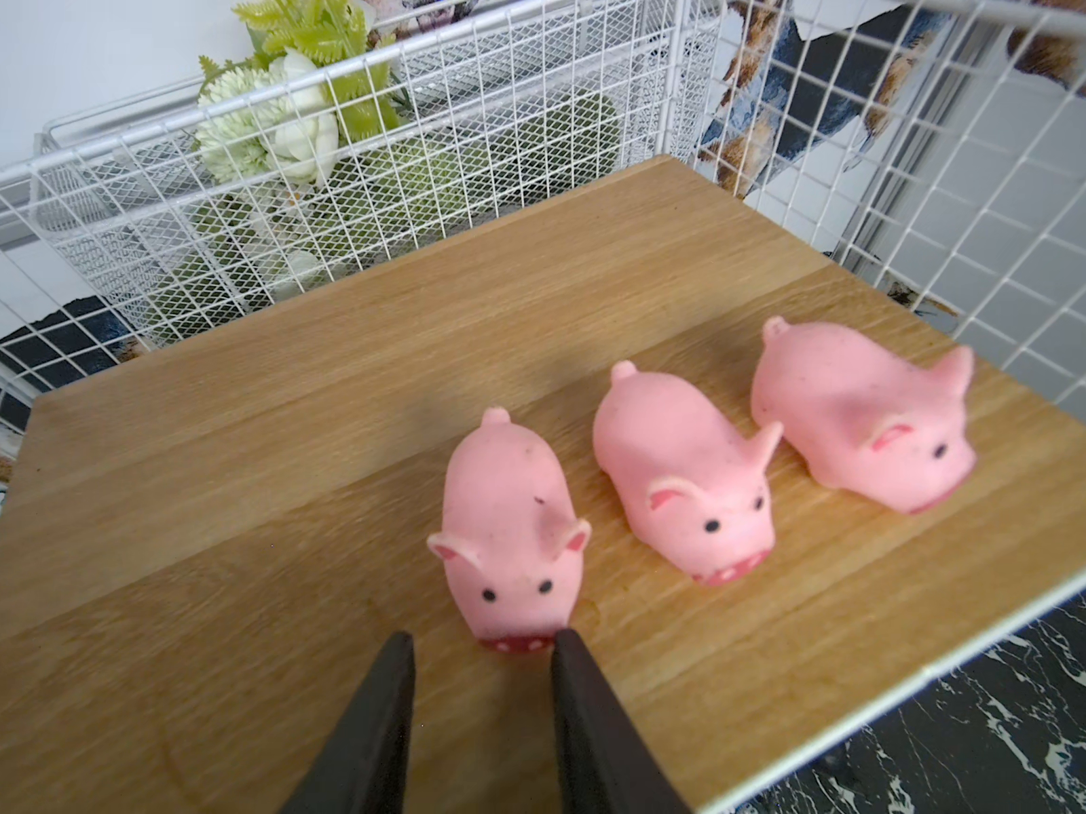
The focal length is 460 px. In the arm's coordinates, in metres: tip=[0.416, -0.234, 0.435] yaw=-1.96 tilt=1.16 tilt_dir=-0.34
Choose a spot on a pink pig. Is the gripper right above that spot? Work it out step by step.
Pink pig: at (873, 416)
Where the gripper would land: (486, 655)
Error right in the image ≈ 0.084 m
Error up in the image ≈ 0.037 m
Image right, in the arm's axes = (cos(yaw), sin(yaw)) = (cos(-1.96), sin(-1.96)) = (-0.379, -0.925)
Image up, in the arm's axes = (-sin(yaw), cos(yaw)) = (0.925, -0.379)
Move = error right × image right + error up × image up = 0.084 × (-0.379, -0.925) + 0.037 × (0.925, -0.379) = (0.002, -0.092) m
New position = tip + move = (0.416, -0.234) + (0.002, -0.092) = (0.418, -0.326) m
Distance to move = √(0.002² + (-0.092)²) = 0.092 m
Lined up (within 0.02 m)? 0.092 ≥ 0.02, so no
